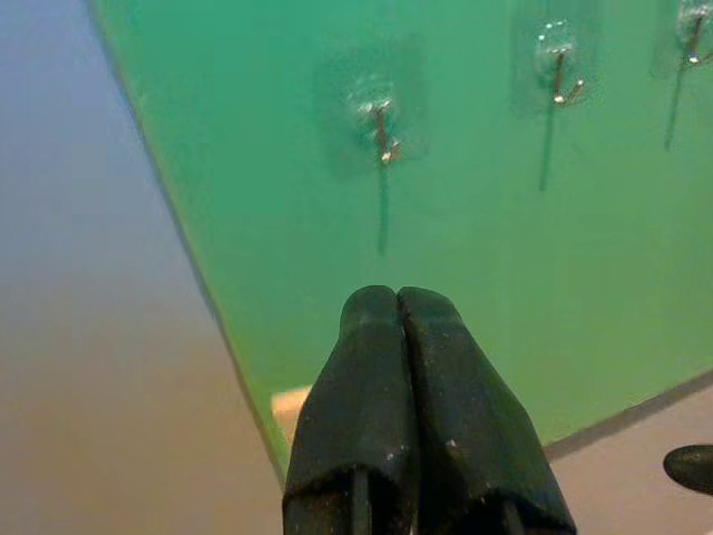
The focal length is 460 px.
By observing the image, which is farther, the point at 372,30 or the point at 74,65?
the point at 372,30

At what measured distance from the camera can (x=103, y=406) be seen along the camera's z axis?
0.782ft

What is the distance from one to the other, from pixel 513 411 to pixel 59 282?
0.213 m

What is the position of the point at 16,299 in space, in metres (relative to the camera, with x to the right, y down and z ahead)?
(-0.155, 0.014, 0.200)

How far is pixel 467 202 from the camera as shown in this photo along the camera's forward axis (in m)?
0.254

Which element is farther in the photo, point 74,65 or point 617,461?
point 617,461

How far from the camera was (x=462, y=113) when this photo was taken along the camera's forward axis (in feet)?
0.756

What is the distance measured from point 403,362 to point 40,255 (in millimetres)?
196

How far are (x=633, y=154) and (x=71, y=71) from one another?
304 mm

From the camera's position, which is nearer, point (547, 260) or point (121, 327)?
point (121, 327)

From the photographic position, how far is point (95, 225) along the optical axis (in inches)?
7.77

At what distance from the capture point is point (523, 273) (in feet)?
0.955

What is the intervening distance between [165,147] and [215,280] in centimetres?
6.7

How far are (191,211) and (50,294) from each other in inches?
2.96

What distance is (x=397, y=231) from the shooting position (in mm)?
247

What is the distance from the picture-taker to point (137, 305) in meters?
0.220

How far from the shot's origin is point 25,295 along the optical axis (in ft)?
0.659

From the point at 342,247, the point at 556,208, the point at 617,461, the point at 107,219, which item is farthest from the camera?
the point at 617,461

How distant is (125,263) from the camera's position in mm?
209

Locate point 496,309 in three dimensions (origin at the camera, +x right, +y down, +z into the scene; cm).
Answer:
(8.9, 2.7, 29.5)

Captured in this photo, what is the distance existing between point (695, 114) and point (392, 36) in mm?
216

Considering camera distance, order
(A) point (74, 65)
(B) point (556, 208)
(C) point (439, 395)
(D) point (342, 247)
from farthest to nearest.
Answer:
(B) point (556, 208) > (D) point (342, 247) > (A) point (74, 65) > (C) point (439, 395)

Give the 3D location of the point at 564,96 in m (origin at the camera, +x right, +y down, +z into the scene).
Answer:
(0.112, -0.095, 0.247)
